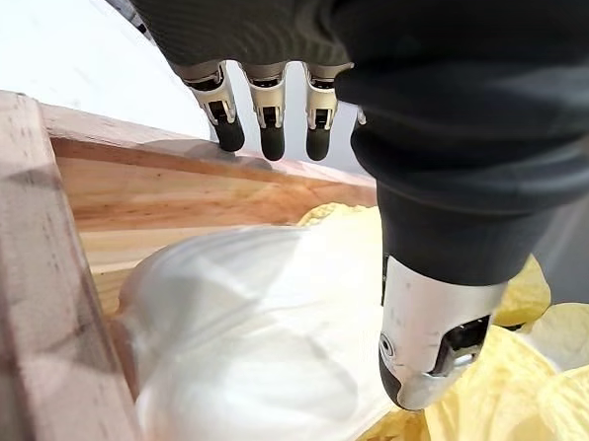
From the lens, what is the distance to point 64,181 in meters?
0.090

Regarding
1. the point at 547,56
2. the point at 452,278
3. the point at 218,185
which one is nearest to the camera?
the point at 547,56

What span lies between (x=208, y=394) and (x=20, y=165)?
71mm

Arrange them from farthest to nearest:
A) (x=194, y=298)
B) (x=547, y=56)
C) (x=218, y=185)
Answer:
(x=218, y=185) → (x=194, y=298) → (x=547, y=56)

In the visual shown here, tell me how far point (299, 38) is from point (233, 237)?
6.5 centimetres

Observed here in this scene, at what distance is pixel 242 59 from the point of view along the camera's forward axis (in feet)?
0.271

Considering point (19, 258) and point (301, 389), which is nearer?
point (19, 258)

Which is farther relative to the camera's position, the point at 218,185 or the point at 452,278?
the point at 218,185

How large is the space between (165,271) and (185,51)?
0.203 feet

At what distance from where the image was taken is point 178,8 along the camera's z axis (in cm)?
6.5

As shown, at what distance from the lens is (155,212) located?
0.397 ft

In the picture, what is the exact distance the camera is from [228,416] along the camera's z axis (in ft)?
0.265

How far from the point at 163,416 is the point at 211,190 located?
85 millimetres

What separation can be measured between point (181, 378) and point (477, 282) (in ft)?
0.255

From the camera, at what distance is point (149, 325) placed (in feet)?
0.275

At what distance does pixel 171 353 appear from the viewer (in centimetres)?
8.2

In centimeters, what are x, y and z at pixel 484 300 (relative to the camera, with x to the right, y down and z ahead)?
(4.2, 1.8, 6.5)

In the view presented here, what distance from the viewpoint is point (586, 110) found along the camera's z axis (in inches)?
1.62

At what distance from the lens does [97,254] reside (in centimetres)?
11.0

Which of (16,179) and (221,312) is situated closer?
(16,179)

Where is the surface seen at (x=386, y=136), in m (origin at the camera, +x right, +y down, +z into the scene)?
(0.017, -0.016, 0.056)

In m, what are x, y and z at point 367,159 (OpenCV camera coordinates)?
(0.015, -0.012, 0.060)

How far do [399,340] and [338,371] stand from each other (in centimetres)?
4.6
